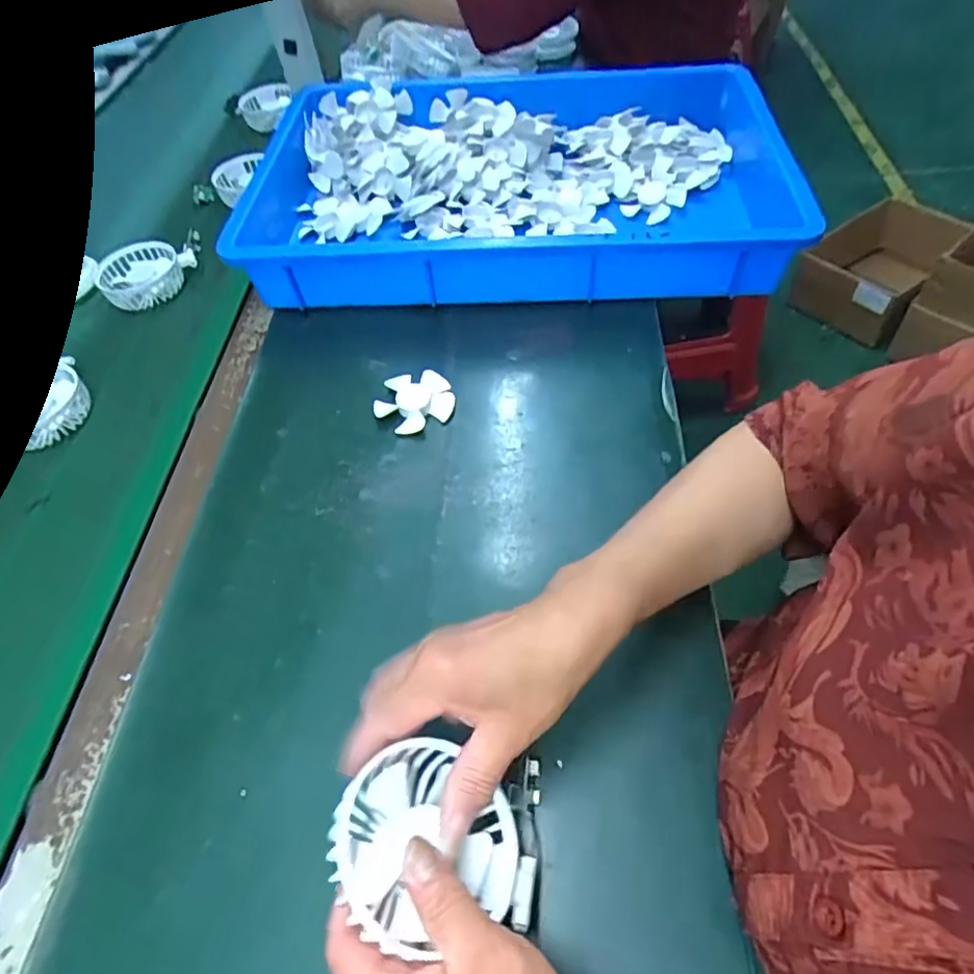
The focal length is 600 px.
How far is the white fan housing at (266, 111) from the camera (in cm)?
92.7
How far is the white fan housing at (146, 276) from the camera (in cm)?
68.7
